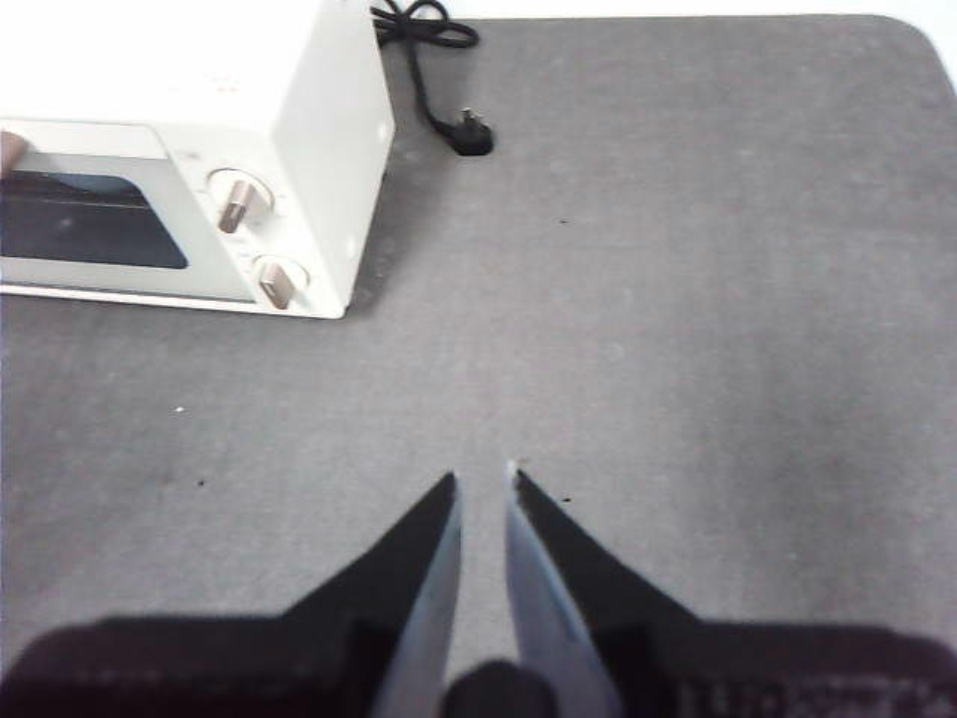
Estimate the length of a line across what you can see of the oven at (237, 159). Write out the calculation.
Real span ≈ 25.1 cm
Opposite edges: (24, 159), (386, 159)
Span in the image = 386 - 24 = 362 px
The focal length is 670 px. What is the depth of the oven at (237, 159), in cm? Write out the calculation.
Distance = focal length * real span / span in the image = 670 * 25.1 / 362 = 46.5 cm
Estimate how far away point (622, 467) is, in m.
0.458
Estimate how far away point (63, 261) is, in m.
0.482
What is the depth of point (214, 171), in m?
0.373
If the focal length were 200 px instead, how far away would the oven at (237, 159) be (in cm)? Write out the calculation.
Distance = focal length * real span / span in the image = 200 * 25.1 / 362 = 13.9 cm
